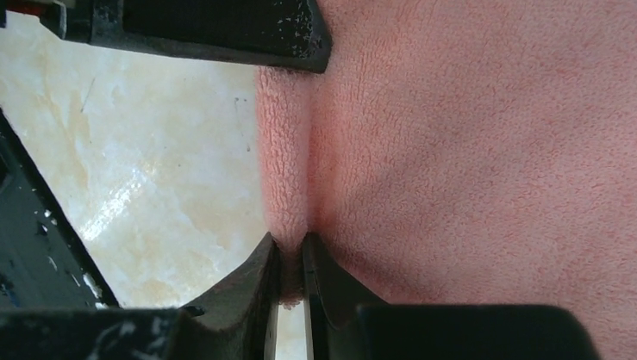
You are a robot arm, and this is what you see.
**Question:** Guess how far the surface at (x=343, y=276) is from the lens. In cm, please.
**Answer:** 9.7 centimetres.

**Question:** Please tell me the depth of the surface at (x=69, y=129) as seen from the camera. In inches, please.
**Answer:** 7.6 inches.

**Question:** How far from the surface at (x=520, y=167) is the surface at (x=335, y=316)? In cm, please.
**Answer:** 7.9 centimetres.

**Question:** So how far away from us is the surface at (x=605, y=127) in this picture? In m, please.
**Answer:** 0.106 metres.

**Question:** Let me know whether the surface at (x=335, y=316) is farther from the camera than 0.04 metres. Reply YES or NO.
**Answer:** YES.

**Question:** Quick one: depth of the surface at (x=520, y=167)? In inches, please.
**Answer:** 4.5 inches.

